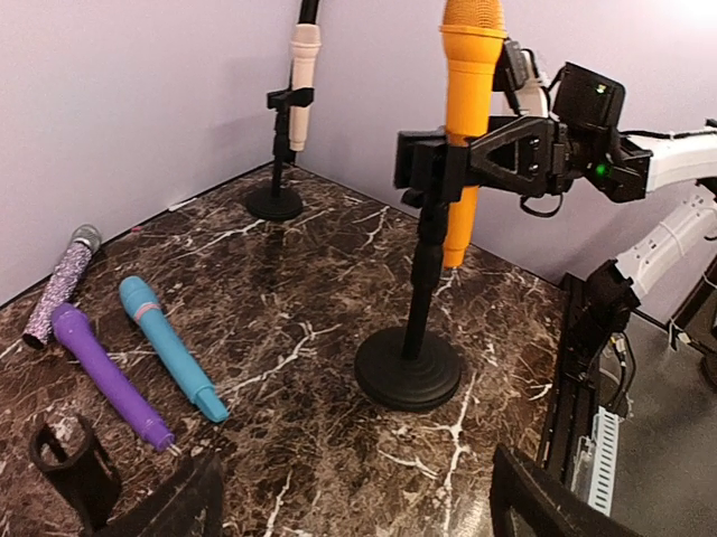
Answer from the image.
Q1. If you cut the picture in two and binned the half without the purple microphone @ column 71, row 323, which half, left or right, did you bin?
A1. Right.

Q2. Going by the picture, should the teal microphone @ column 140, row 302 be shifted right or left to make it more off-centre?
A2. Left.

